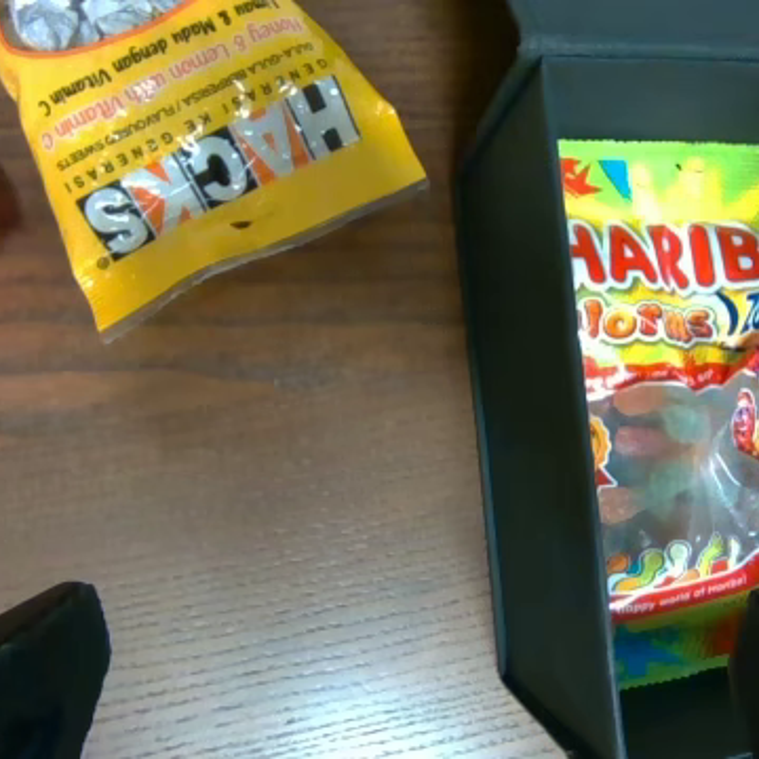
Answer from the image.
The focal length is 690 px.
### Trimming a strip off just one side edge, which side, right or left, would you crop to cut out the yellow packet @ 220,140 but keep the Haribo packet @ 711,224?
left

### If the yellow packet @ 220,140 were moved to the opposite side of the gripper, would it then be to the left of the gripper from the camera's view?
no

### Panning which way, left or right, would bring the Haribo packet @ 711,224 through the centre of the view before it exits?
right

